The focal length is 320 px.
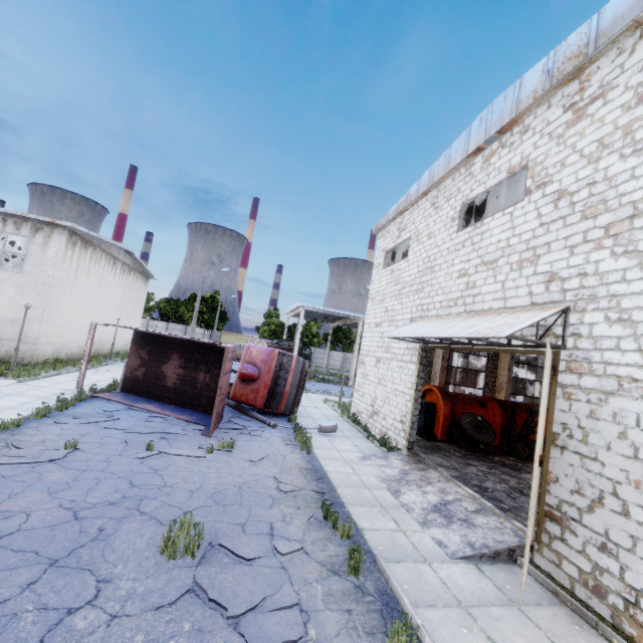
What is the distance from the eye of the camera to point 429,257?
42.5 ft

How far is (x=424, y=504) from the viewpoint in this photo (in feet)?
26.9

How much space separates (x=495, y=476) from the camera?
10461 mm

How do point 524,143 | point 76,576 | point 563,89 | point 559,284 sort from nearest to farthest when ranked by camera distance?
1. point 76,576
2. point 559,284
3. point 563,89
4. point 524,143

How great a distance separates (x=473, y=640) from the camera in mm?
4402

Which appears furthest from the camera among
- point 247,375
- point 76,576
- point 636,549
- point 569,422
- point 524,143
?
point 247,375

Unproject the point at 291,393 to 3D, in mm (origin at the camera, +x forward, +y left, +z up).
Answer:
(15805, 1457, -3531)

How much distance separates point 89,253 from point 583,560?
2652 centimetres

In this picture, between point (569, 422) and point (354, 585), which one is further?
point (569, 422)

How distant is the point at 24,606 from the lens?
381 cm

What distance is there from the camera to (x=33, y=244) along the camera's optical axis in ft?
57.5

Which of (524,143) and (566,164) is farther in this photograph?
(524,143)

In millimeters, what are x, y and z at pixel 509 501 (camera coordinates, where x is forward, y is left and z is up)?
(8656, -5072, -4856)

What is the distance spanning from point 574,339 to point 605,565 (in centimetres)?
396

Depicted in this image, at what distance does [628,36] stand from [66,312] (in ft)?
85.6

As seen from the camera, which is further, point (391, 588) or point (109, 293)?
point (109, 293)

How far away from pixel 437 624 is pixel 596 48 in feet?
37.5

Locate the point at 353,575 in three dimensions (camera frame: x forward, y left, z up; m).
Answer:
(5.30, -0.52, -4.18)

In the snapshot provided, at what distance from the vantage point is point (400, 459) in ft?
36.6

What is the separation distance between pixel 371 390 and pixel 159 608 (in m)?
12.9

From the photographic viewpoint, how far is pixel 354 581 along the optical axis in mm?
5168

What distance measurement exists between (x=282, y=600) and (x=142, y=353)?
1311 cm

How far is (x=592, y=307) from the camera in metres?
6.40
